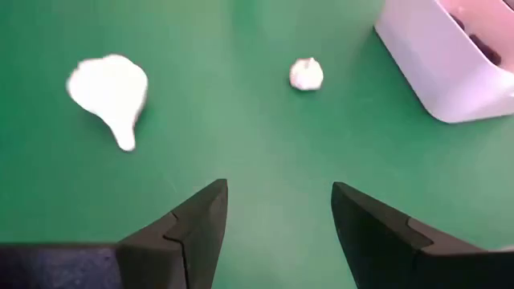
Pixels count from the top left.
jaws-to-white bulb seen at (108, 81) translation - left 136mm; up 30mm; forward 125mm
